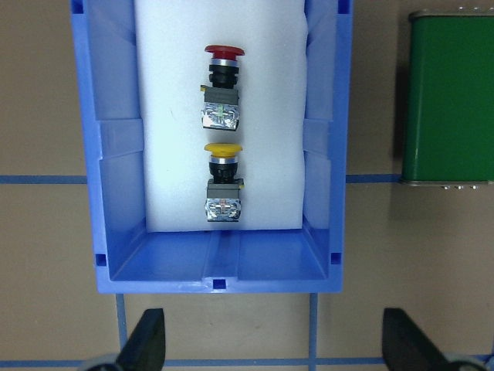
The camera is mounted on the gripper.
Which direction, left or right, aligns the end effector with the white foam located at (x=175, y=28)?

Left

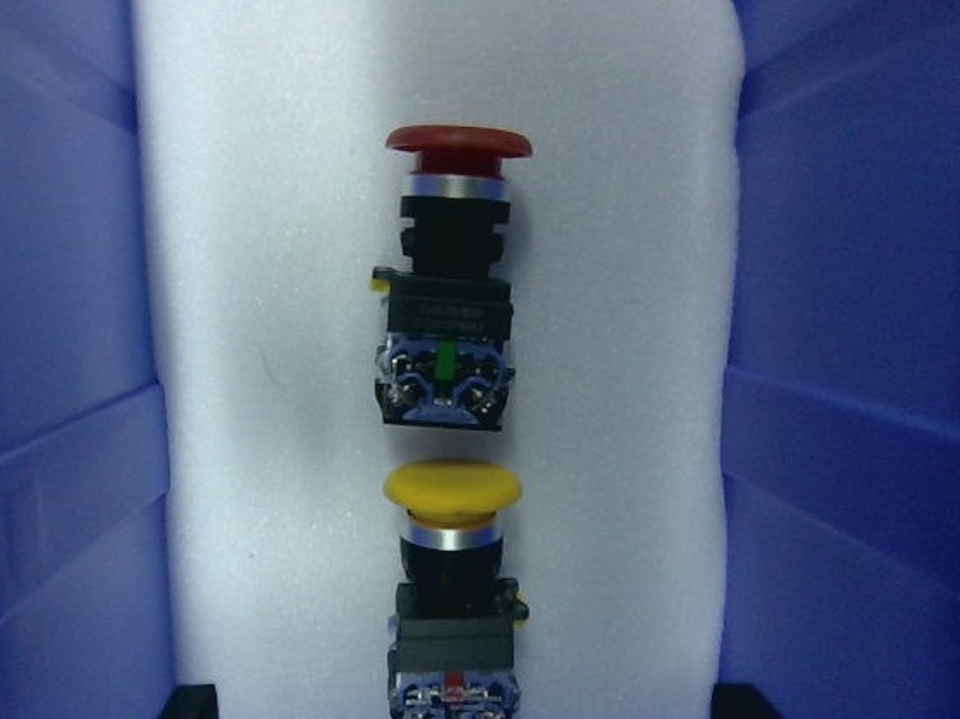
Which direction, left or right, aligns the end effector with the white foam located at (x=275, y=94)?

Left

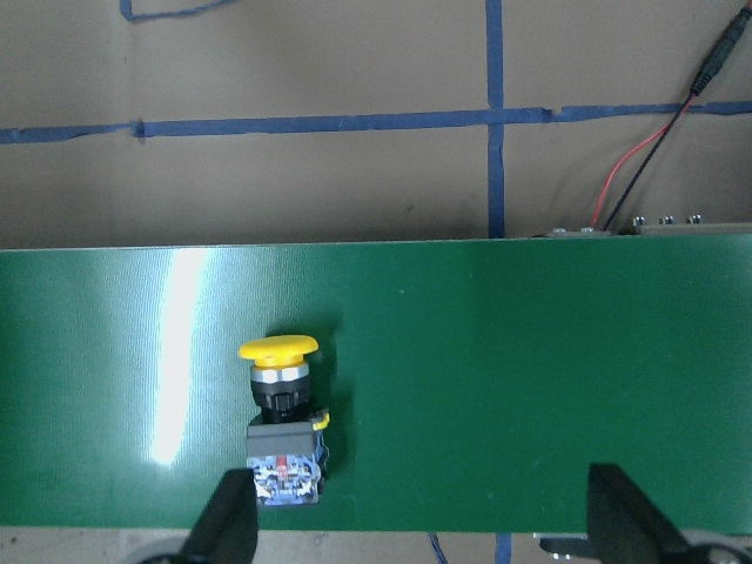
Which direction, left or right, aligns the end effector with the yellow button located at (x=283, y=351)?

Left

